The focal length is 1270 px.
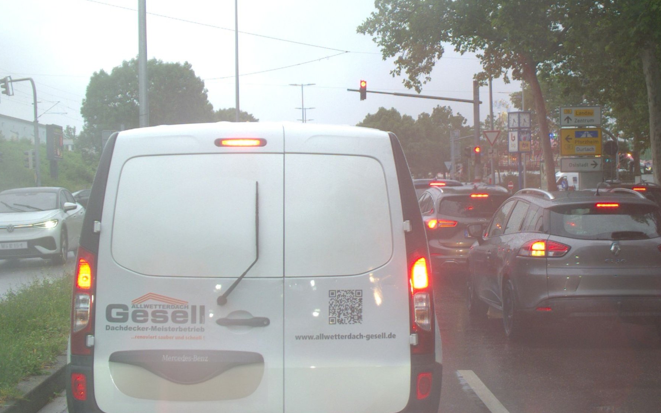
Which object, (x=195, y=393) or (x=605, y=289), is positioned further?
(x=605, y=289)

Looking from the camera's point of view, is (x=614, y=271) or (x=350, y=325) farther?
(x=614, y=271)

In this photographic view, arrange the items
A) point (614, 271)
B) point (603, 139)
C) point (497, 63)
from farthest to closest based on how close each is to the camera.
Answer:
1. point (497, 63)
2. point (603, 139)
3. point (614, 271)

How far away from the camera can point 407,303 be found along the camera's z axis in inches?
222

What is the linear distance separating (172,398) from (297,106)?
1.39m

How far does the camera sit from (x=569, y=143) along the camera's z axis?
43.5 metres

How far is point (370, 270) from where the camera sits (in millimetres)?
5635

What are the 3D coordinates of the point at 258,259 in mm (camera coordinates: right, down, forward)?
(-315, 231, 5600)

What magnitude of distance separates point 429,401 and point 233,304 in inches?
38.2

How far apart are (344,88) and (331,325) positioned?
104 centimetres

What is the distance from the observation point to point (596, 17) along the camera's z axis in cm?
3289

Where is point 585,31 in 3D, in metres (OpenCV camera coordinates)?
(7.67, -5.23, 38.36)

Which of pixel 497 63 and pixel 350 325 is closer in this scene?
pixel 350 325

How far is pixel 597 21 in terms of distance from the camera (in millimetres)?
32771

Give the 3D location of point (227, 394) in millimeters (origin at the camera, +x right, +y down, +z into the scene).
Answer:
(-452, 819, 5591)

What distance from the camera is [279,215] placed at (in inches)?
221

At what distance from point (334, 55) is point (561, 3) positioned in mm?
31097

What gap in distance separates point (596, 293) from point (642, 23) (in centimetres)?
1954

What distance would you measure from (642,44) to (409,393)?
986 inches

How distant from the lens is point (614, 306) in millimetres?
11447

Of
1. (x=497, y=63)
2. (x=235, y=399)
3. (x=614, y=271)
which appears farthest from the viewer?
(x=497, y=63)

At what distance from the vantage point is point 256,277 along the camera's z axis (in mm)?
5515

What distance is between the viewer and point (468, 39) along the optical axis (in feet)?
151
